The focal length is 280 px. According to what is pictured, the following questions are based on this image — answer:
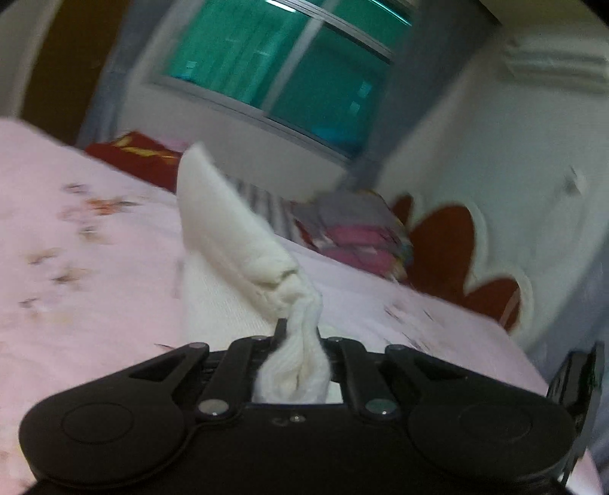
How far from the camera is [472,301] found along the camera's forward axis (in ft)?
3.662

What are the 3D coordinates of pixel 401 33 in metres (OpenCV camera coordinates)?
(0.722, -1.659, 1.476)

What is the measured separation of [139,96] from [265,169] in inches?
40.73

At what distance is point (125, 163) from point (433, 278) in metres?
1.566

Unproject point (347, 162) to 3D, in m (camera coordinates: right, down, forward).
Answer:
(0.316, -0.694, 1.895)

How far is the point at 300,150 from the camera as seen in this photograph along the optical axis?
180.4 cm

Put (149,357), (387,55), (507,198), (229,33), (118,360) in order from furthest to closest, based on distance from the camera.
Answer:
(387,55) > (229,33) > (507,198) > (149,357) > (118,360)

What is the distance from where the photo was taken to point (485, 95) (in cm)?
140.5

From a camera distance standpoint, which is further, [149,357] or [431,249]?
[431,249]

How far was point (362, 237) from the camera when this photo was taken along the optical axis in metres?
1.413

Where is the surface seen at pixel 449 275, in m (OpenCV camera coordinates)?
(0.744, 0.072, 1.301)

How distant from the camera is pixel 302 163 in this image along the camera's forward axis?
1844 millimetres

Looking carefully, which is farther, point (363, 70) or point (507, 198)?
point (363, 70)

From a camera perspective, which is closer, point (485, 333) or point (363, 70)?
point (485, 333)

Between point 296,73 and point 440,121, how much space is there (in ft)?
3.667

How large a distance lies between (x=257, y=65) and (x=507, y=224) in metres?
1.751

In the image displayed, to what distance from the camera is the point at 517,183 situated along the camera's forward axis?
1.101 m

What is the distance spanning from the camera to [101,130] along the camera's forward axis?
1.329 metres

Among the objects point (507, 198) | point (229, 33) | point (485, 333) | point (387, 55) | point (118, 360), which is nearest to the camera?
point (118, 360)

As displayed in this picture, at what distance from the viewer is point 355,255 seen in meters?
1.374

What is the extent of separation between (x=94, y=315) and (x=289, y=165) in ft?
5.837

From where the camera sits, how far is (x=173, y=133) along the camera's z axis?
1589 mm

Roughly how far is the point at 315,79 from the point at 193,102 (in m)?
0.824
